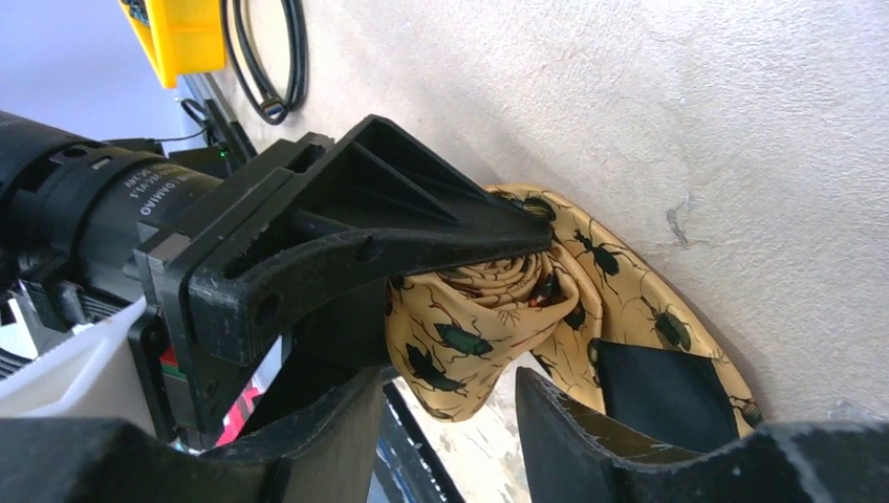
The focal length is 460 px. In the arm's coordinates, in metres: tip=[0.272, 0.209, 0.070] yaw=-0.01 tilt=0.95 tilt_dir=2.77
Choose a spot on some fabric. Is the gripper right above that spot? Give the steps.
Fabric: pixel (560, 299)
Spot straight below the gripper: (479, 352)
Offset right in the image: about 0.005 m
Offset up in the image: about 0.010 m
Image right, in the arm's axes = (cos(yaw), sin(yaw)) = (cos(-0.01), sin(-0.01)) = (1.000, -0.010)
Image up, in the arm's axes = (-sin(yaw), cos(yaw)) = (0.010, 1.000)
Move = offset right * image right + offset up * image up = 0.005 * (1.000, -0.010) + 0.010 * (0.010, 1.000) = (0.005, 0.010) m
Target = tip + move = (0.272, 0.209) + (0.005, 0.010) = (0.277, 0.219) m
Distance to move = sqrt(0.005^2 + 0.010^2) = 0.011 m
Lined up (within 0.02 m)? 0.011 < 0.02, so yes
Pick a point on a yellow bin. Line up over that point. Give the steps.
Yellow bin: pixel (183, 46)
Spot straight below the gripper: (479, 352)
Offset right in the image: about -0.437 m
Offset up in the image: about 0.094 m
Image right, in the arm's axes = (cos(yaw), sin(yaw)) = (cos(-0.01), sin(-0.01)) = (1.000, -0.010)
Image up, in the arm's axes = (-sin(yaw), cos(yaw)) = (0.010, 1.000)
Move = offset right * image right + offset up * image up = -0.437 * (1.000, -0.010) + 0.094 * (0.010, 1.000) = (-0.436, 0.098) m
Target = tip + move = (0.272, 0.209) + (-0.436, 0.098) = (-0.164, 0.307) m
Distance to move = sqrt((-0.436)^2 + 0.098^2) = 0.447 m
Lined up already (within 0.02 m)? 0.447 >= 0.02, so no
